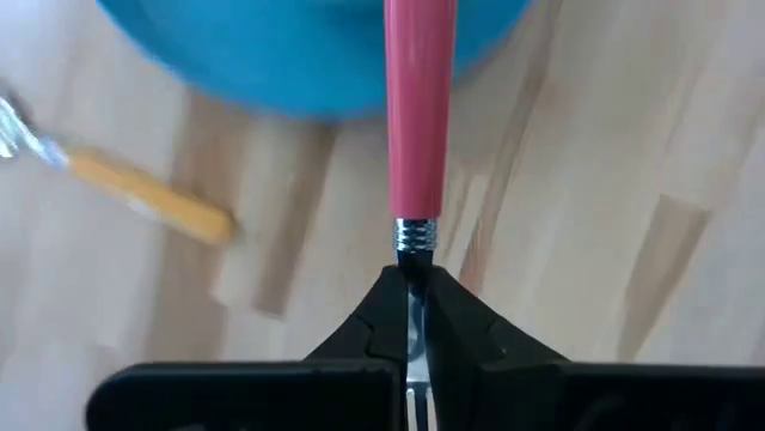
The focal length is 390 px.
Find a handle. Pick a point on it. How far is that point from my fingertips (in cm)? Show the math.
Where the fingertips would meet: at (421, 286), depth ≈ 11.0 cm
Handle: at (417, 120), depth ≈ 8.5 cm
Forward = object depth - fingertip depth = 8.5 - 11.0 = -2.5 cm
Right of the fingertips ≈ -0.3 cm
Down from the fingertips ≈ -4.0 cm
Straight-line distance = sqrt(forward^2 + right^2 + down^2) = sqrt((-2.5)^2 + (-0.3)^2 + (-4.0)^2) = 4.7 cm
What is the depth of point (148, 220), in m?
0.223
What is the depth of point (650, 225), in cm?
22.0
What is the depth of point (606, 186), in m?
0.219
